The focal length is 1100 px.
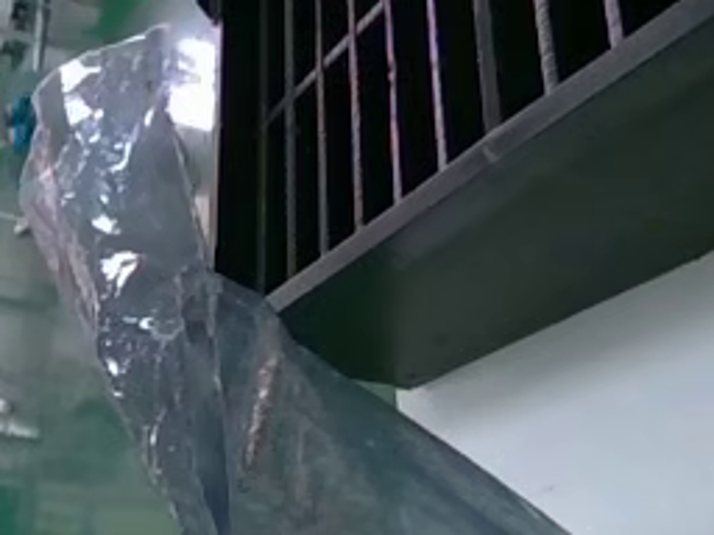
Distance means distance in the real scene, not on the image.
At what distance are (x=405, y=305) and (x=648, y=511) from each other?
0.16 metres

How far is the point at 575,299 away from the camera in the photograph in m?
0.61

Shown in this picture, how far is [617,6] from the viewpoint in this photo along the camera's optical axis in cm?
43.9

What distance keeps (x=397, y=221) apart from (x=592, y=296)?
0.14m

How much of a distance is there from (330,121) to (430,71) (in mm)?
95

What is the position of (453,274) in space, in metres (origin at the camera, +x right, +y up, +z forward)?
(0.046, -0.003, 0.565)

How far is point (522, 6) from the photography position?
1.725 ft

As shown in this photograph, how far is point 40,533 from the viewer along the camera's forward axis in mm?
4359

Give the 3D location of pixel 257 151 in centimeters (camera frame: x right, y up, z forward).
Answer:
(-6.6, 7.7, 72.2)

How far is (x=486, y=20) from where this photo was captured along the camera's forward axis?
1.709 ft

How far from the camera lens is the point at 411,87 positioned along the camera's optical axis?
58.3cm

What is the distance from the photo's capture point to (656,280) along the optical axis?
58.2 centimetres

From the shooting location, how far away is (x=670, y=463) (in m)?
0.55

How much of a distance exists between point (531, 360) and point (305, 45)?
0.24m

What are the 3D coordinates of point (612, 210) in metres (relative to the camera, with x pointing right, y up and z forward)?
(0.112, 0.026, 0.510)

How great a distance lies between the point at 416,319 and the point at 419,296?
0.112 ft

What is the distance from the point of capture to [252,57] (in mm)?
751
